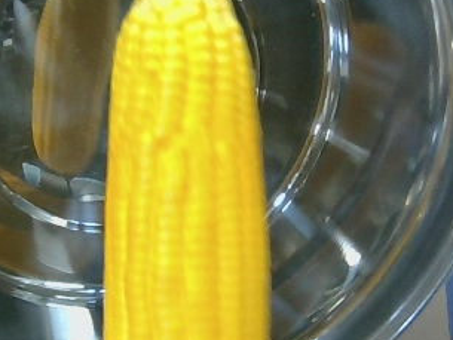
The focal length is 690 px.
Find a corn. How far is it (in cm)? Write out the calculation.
Pixel: (186, 229)
Edge pixels: (106, 217), (263, 217)
Apparent span = 263 - 106 = 157 px
Real span ~ 5.2 cm
Depth = focal length * real span / apparent span = 690 * 5.2 / 157 = 22.9 cm
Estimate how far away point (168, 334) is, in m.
0.214
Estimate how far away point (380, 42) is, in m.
0.257
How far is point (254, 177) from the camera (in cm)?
22.5
